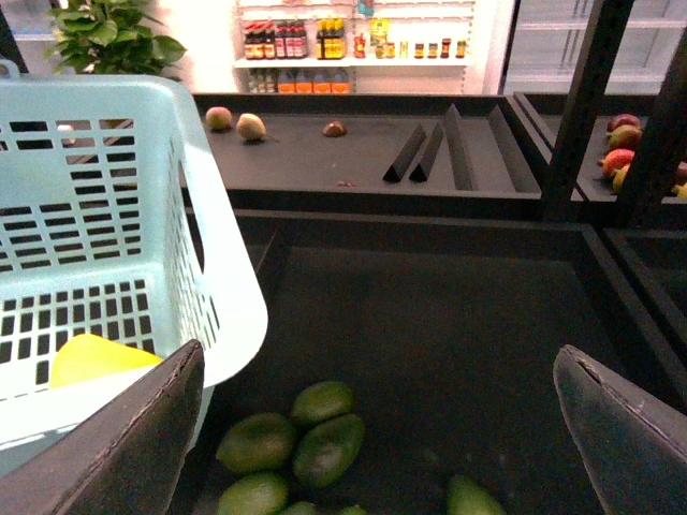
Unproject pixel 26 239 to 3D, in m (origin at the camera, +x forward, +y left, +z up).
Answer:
(0.372, 0.279, 0.020)

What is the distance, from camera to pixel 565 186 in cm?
77.3

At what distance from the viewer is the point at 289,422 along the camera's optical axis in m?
0.500

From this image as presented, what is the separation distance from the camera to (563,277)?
77.1 cm

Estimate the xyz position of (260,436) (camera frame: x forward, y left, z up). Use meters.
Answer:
(0.469, 0.092, -0.191)

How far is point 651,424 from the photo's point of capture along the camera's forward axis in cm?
7.3

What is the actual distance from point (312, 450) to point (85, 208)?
1.073ft

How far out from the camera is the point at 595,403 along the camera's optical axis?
85 millimetres

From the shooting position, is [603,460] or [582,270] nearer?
[603,460]

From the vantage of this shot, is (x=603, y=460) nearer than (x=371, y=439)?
Yes

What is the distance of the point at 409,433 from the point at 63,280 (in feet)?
1.355

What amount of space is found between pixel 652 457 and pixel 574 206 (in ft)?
2.892

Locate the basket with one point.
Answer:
(215, 312)

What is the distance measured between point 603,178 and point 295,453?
997mm

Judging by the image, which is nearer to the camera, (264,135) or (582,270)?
(582,270)

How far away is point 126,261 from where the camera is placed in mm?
416

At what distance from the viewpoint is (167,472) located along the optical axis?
0.084 m

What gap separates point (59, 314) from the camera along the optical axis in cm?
38.9

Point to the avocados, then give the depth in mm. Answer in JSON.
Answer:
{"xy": [326, 449], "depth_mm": 457}
